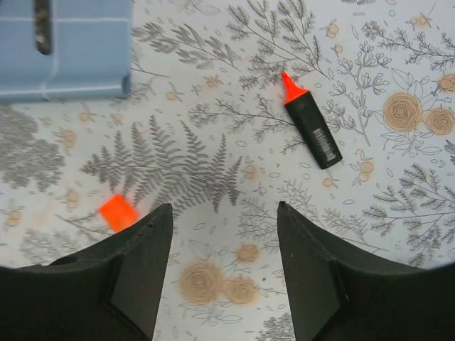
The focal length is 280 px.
If the left and right halves of the photo were swapped, would the orange cap at column 117, row 212 end up in the right half? Answer in JSON. Answer: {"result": "yes"}
Judged from the camera's view, is the sentence 'the orange cap at column 117, row 212 is not on the gripper's left' true or false? Answer in JSON. Answer: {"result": "false"}
